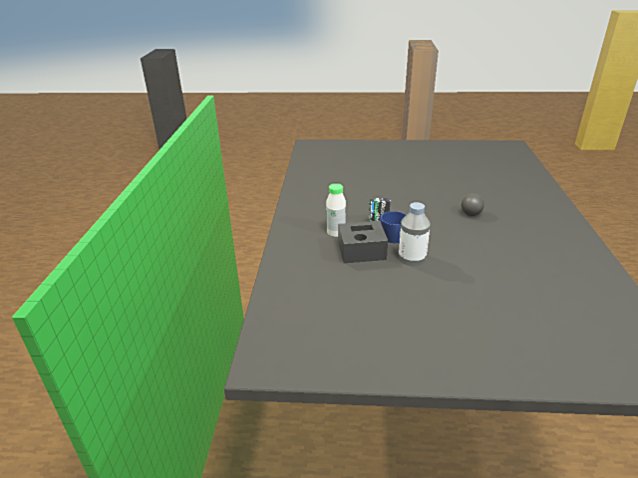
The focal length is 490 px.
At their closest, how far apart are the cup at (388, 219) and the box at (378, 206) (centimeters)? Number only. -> 2.3
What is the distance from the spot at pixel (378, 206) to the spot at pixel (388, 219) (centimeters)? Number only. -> 4.0
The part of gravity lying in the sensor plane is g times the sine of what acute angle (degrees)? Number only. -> 57
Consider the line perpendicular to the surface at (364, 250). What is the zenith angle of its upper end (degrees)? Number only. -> 90
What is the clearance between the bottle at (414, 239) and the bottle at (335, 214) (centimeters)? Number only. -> 15.4
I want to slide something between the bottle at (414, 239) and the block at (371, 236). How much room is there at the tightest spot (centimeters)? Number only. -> 2.7
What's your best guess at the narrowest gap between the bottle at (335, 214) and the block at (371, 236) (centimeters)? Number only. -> 2.8
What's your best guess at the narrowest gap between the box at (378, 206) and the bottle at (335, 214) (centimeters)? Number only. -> 6.6
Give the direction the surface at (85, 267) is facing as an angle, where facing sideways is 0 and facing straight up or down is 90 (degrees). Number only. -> 0
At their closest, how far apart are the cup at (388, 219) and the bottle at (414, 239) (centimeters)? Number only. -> 3.4
